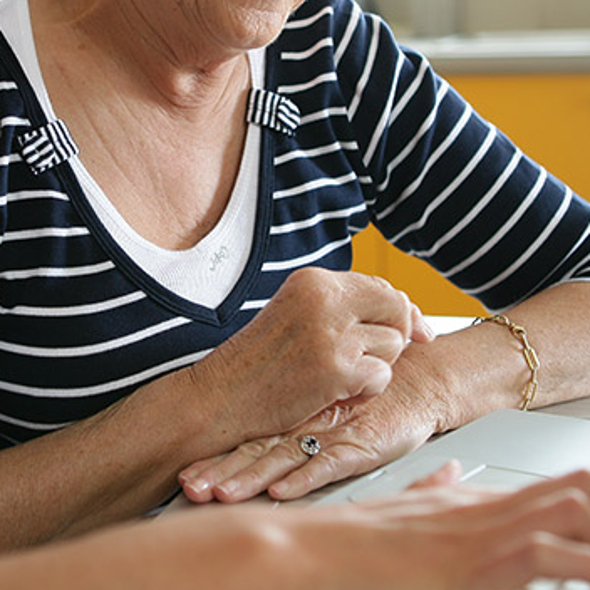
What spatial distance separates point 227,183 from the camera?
4.16ft

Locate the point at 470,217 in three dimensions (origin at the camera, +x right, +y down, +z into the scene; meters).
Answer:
(0.19, -0.08, 1.43)

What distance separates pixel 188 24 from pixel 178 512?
18.4 inches

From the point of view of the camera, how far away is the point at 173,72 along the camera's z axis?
1.23 m

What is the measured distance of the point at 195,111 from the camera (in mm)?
1269

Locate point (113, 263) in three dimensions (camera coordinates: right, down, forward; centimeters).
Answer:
(-15, -3, 114)

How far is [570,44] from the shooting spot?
130 inches

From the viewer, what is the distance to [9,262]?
110 cm

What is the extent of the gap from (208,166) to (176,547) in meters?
0.71

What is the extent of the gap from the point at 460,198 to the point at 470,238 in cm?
4

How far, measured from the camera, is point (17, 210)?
3.63 ft

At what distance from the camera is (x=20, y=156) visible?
1.11 metres

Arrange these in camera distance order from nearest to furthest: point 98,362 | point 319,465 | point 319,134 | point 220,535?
point 220,535
point 319,465
point 98,362
point 319,134

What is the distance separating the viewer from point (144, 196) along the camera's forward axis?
1.19 metres

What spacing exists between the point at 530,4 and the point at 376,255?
983mm

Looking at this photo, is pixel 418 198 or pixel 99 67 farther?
pixel 418 198

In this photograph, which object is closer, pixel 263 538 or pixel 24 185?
pixel 263 538

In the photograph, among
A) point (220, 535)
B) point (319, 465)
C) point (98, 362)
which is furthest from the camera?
point (98, 362)

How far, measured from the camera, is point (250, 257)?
1232 mm

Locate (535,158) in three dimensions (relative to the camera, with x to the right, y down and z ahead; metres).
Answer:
(0.52, -0.30, 2.88)

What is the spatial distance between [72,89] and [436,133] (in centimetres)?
43

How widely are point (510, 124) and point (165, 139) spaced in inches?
70.7
